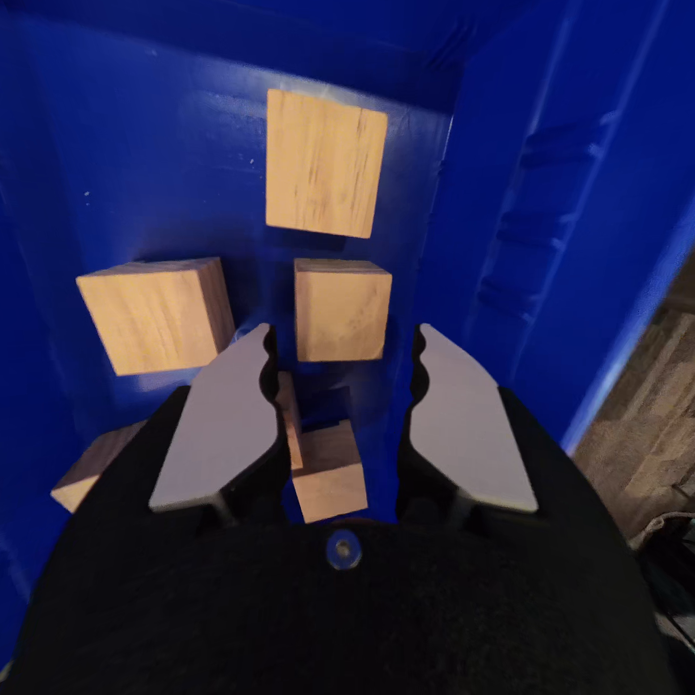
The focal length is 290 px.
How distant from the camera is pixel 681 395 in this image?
1.37 m

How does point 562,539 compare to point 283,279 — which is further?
point 283,279

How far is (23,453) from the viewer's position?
13.2cm

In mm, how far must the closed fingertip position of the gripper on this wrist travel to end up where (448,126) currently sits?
104

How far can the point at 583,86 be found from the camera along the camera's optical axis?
0.266 ft

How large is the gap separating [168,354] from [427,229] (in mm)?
136

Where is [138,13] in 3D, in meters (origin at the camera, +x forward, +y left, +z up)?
(0.102, 0.074, 0.117)

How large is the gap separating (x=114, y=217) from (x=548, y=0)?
17.1 centimetres

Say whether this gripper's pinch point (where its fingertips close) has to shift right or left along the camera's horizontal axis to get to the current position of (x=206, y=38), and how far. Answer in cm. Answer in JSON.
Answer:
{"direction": "left", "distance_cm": 5.2}

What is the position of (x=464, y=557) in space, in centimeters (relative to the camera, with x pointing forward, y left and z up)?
(4.8, -1.9, -3.5)

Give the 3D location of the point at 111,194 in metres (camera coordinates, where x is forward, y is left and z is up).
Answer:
(0.123, 0.099, 0.064)

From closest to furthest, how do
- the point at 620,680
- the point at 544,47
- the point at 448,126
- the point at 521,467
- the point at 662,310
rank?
the point at 620,680 < the point at 521,467 < the point at 544,47 < the point at 448,126 < the point at 662,310

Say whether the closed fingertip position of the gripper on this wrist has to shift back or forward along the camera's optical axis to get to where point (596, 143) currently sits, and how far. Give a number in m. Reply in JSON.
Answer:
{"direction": "back", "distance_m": 0.065}

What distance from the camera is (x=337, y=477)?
0.16 metres

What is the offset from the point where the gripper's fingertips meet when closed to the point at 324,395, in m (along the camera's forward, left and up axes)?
(0.042, 0.014, -0.040)

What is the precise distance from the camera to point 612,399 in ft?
4.28

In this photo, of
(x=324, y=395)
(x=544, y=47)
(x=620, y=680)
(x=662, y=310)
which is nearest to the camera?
(x=620, y=680)

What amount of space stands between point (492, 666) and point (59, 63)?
0.655ft

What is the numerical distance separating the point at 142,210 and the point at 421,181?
12.8cm

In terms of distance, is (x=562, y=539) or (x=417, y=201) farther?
(x=417, y=201)

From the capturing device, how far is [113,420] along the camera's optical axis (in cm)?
16.6

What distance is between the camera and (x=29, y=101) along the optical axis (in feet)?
0.35

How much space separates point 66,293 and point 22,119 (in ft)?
0.22

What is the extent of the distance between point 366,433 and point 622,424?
177.6cm

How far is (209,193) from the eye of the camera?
0.424 feet

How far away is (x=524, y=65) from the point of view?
97 millimetres

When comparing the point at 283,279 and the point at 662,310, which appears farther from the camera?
the point at 662,310
